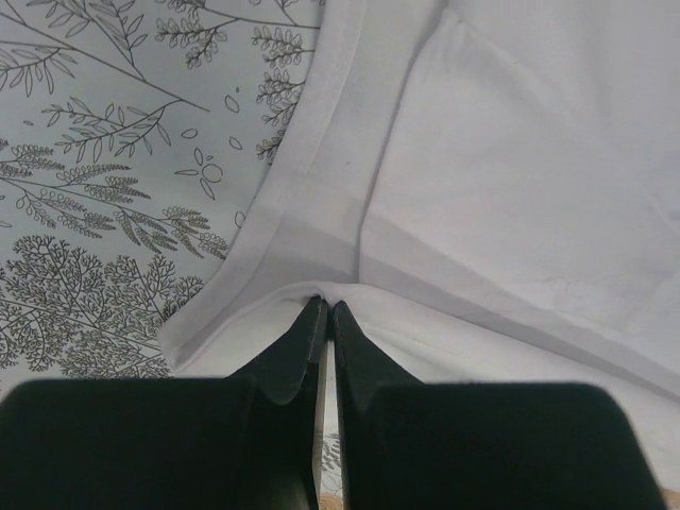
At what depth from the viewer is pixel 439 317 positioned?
0.217 metres

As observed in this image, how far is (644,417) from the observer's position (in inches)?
10.60

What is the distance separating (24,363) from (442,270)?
0.215 meters

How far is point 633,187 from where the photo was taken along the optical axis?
20.0 cm

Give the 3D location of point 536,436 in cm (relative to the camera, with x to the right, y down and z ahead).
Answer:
(1.5, 1.3, 3.0)

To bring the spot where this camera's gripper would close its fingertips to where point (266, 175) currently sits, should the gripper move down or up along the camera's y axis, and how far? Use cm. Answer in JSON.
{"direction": "up", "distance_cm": 5.3}

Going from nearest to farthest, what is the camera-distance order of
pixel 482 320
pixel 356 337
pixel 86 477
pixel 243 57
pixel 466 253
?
1. pixel 86 477
2. pixel 356 337
3. pixel 243 57
4. pixel 466 253
5. pixel 482 320

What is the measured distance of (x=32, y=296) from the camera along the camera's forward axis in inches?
7.48

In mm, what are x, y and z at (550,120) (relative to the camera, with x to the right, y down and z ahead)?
(96, -60, 180)

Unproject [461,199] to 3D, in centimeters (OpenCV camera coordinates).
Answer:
(6.0, -2.7, 19.2)

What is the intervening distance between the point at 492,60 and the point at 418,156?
0.154ft

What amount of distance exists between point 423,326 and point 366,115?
0.109 metres

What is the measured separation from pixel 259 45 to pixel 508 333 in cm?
19.1

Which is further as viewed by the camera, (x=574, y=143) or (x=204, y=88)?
(x=574, y=143)

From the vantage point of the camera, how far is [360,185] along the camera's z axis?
184 millimetres

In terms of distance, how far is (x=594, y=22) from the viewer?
16.3cm

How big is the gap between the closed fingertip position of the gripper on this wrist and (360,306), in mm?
59

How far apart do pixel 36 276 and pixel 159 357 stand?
0.224 ft

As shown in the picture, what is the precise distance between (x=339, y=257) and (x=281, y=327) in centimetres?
4.9

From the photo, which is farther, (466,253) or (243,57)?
(466,253)

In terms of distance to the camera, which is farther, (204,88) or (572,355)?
(572,355)

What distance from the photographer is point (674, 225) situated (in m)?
0.214

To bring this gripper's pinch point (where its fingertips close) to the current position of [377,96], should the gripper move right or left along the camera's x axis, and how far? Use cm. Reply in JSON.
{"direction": "right", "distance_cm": 2.0}

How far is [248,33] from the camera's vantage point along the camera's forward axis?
0.151m

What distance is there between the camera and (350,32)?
0.506ft

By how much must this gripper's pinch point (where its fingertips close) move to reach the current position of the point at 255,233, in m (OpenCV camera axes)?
(-0.033, -0.030, 0.039)

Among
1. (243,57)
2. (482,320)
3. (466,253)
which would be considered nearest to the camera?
(243,57)
